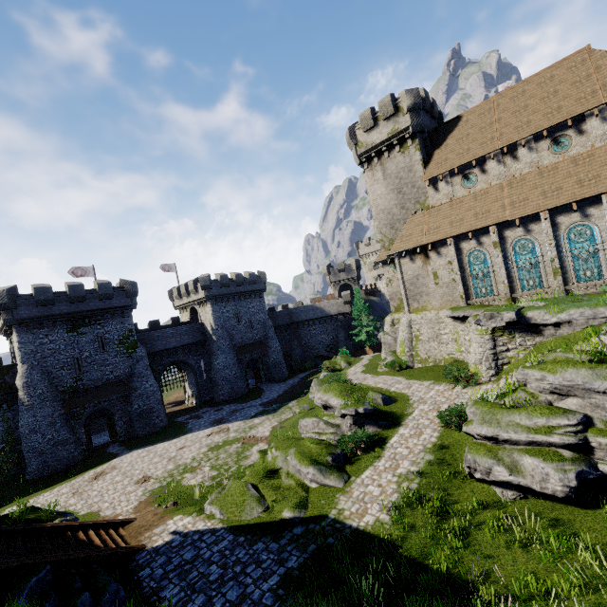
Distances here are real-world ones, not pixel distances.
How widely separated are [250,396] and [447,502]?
105 ft

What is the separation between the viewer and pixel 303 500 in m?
12.3

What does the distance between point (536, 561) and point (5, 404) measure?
40.0 metres

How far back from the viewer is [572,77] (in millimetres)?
22125

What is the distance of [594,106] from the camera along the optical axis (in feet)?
65.8

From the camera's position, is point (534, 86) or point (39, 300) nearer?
point (534, 86)

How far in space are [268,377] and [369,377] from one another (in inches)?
932

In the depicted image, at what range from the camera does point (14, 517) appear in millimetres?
13234

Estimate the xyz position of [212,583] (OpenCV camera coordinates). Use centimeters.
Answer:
(-278, 861, 932)

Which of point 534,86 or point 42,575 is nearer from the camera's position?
point 42,575

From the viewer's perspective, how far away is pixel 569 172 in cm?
2008

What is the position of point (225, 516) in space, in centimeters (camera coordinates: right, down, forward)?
(-319, 868, 1238)

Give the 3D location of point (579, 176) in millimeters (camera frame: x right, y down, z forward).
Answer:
(17745, -8155, 19547)

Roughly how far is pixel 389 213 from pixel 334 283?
2617cm

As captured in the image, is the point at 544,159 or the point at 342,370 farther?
the point at 342,370

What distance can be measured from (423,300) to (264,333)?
90.7ft

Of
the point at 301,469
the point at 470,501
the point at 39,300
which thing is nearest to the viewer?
the point at 470,501

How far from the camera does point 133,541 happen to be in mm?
12141

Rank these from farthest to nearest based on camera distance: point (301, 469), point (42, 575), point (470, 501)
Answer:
point (301, 469) → point (470, 501) → point (42, 575)

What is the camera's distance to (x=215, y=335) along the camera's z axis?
4222 centimetres

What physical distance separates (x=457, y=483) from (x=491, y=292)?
1639cm

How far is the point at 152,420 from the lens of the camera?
33.8 metres

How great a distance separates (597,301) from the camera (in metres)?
16.4
